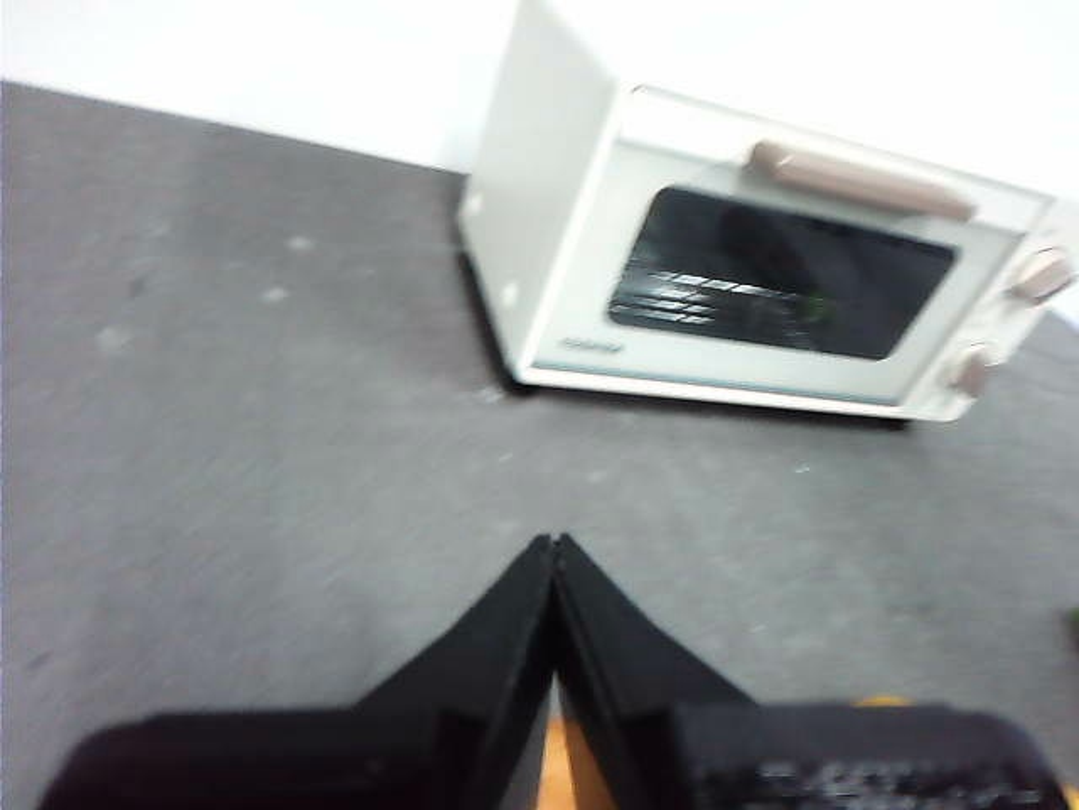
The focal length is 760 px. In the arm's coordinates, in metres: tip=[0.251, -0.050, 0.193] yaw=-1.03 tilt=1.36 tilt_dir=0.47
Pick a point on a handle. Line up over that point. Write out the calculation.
Handle: pixel (793, 167)
Spot straight below the gripper: below the image
Offset right in the image ≈ 0.116 m
Offset up in the image ≈ 0.286 m
Image right, in the arm's axes = (cos(yaw), sin(yaw)) = (cos(-1.03), sin(-1.03)) = (0.515, -0.857)
Image up, in the arm's axes = (-sin(yaw), cos(yaw)) = (0.857, 0.515)
Move = offset right * image right + offset up * image up = 0.116 * (0.515, -0.857) + 0.286 * (0.857, 0.515) = (0.305, 0.048) m
Goal = tip + move = (0.251, -0.050) + (0.305, 0.048) = (0.556, -0.002) m
Length of the move = sqrt(0.305^2 + 0.048^2) = 0.309 m
Lined up already (within 0.02 m)? 0.309 >= 0.02, so no
